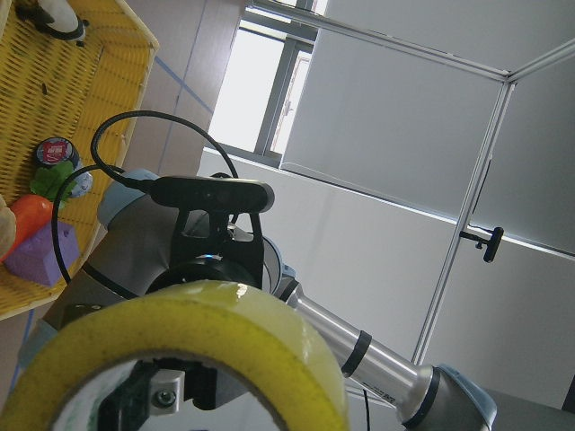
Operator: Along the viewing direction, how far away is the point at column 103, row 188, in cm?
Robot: 61.3 centimeters.
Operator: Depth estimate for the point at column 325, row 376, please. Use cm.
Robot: 14.9 centimeters.
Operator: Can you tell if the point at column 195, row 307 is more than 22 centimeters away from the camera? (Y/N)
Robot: N.
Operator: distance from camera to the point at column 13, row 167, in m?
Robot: 0.486 meters.
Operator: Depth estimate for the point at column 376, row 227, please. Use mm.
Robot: 1936 millimeters.
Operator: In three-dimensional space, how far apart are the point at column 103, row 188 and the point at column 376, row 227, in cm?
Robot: 149.3 centimeters.
